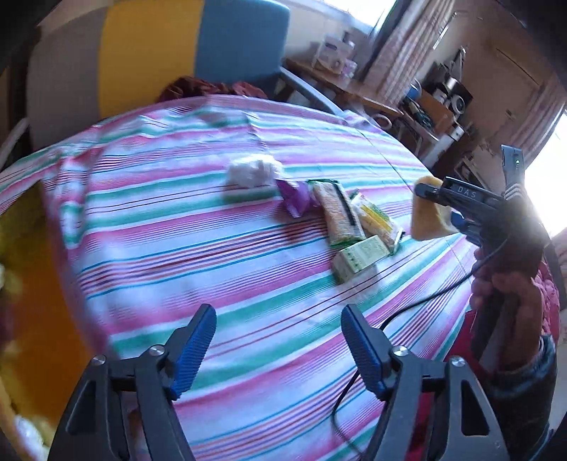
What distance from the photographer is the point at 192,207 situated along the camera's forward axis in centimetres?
23.7

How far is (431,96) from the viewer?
50.76 inches

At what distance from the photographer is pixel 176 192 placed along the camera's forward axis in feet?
0.792

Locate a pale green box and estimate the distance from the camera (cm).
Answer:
(358, 260), 22.7 cm

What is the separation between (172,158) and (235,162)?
10.2cm

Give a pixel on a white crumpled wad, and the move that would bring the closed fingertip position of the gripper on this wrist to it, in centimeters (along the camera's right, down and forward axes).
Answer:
(253,172), offset (-3.1, -12.9, 13.0)

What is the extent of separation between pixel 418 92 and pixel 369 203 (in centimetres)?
198.5

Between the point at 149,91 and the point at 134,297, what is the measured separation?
2.661 feet

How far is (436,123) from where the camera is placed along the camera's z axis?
1.377 metres

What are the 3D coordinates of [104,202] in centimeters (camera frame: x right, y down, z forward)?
(-21.2, -5.5, 19.8)

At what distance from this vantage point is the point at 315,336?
0.656 ft

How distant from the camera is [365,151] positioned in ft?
1.503

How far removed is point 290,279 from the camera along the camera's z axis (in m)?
0.226

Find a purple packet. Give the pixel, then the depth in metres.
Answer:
[296,198], 0.258 metres

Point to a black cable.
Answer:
(352, 380)

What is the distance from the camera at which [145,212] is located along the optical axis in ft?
0.701

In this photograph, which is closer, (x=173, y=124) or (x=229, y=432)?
(x=229, y=432)

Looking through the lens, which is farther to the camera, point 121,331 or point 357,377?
point 357,377

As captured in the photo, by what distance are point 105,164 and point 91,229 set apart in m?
0.117

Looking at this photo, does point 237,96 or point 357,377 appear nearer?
point 357,377

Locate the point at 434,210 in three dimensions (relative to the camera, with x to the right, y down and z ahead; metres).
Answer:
(0.186, -0.044, 0.209)
